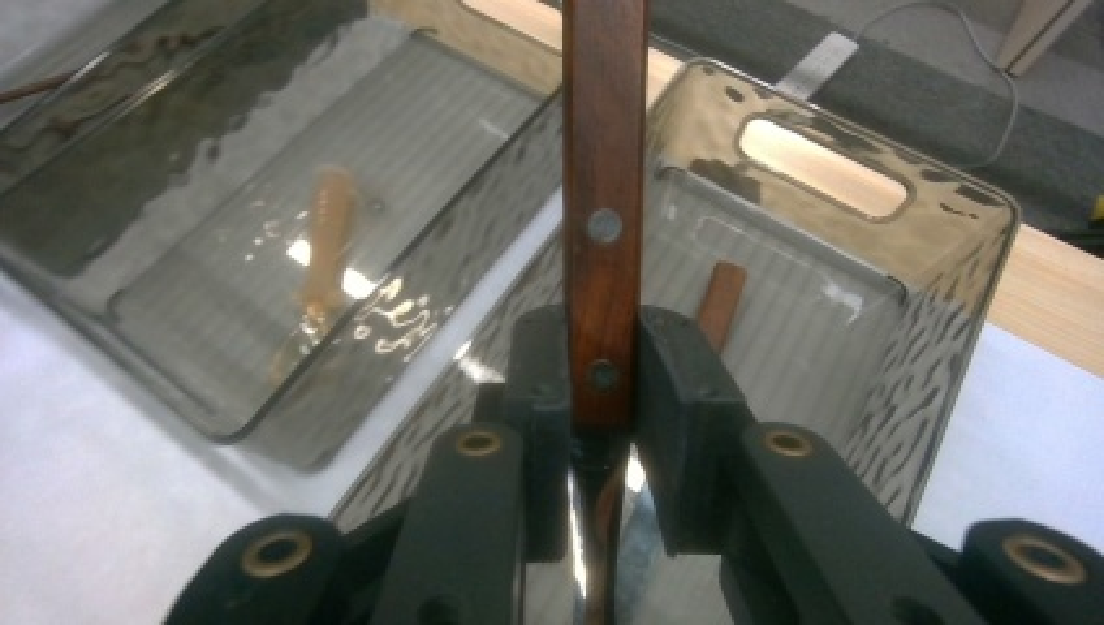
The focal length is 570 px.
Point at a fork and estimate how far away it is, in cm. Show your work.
Position in the image: (602, 196)
Edges: (568, 312), (636, 312)
Size in the image = 636 - 568 = 68 px
Physical size ≈ 1.1 cm
Distance = focal length · physical size / size in the image = 570 · 1.1 / 68 = 9.2 cm
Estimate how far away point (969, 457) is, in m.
0.27
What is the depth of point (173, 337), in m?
0.28
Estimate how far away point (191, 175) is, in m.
0.29
